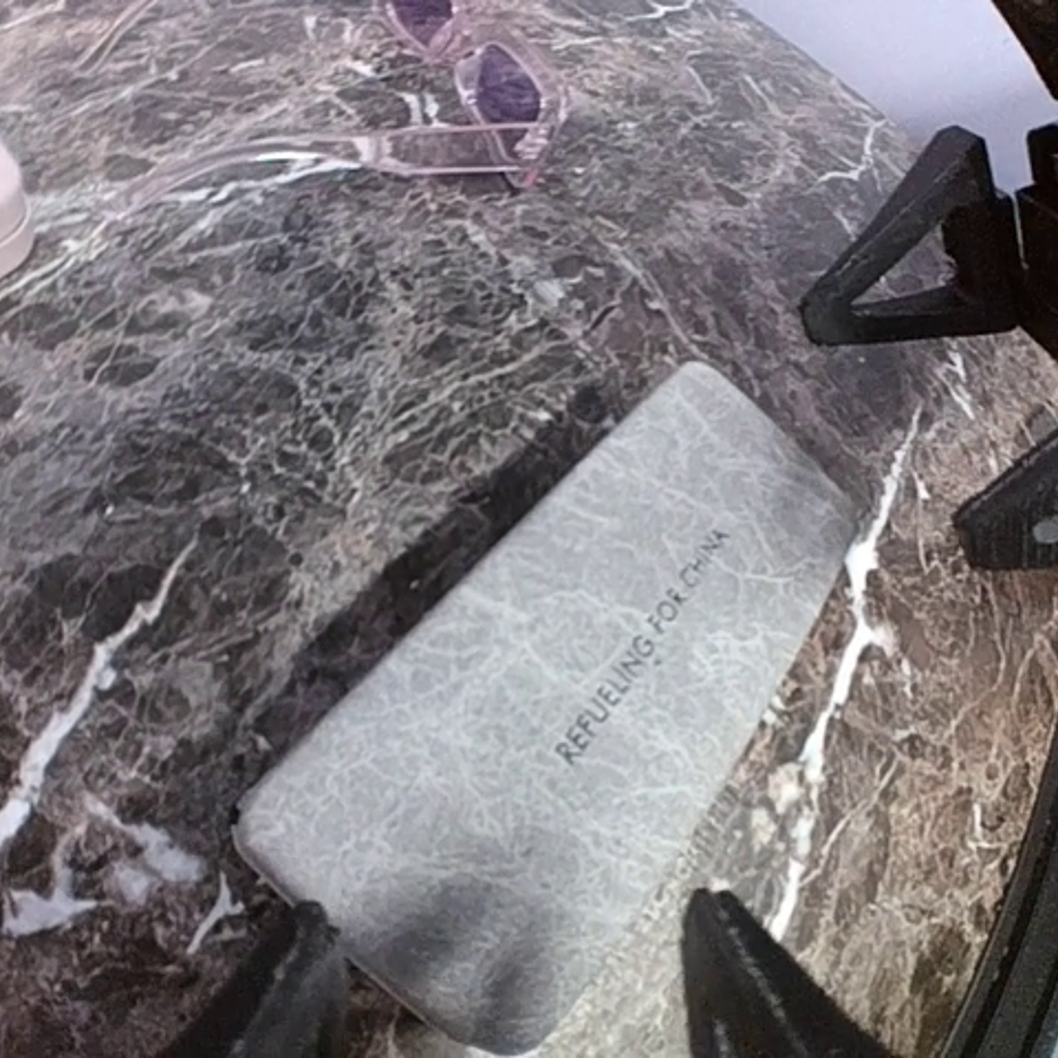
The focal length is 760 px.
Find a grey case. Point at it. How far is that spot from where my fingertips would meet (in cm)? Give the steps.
Where the fingertips would meet: pixel (517, 932), depth ≈ 9.2 cm
Grey case: pixel (486, 814), depth ≈ 12.2 cm
Forward = object depth - fingertip depth = 12.2 - 9.2 = 3.0 cm
Right of the fingertips ≈ -0.5 cm
Down from the fingertips ≈ -0.6 cm
Straight-line distance = √(forward² + right² + down²) = √(3.0² + (-0.5)² + (-0.6)²) = 3.1 cm
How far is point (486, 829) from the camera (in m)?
0.121
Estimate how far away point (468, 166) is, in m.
0.254
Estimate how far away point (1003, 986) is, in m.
0.172
